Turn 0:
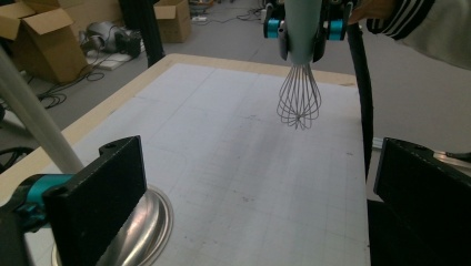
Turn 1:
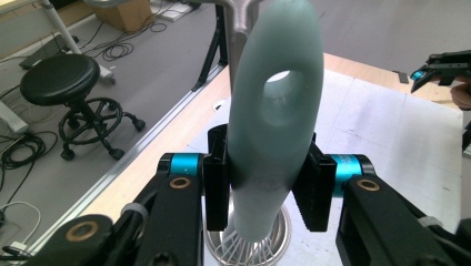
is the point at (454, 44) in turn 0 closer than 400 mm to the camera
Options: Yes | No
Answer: Yes
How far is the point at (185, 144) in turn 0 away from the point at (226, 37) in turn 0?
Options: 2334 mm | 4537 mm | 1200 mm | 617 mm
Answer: 2334 mm
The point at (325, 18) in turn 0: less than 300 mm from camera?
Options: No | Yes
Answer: Yes
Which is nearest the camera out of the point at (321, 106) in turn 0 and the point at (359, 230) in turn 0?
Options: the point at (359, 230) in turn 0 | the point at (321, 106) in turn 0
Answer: the point at (359, 230) in turn 0
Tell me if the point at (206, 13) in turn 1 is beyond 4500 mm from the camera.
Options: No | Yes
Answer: No
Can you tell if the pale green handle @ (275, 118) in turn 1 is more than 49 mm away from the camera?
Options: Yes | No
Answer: Yes
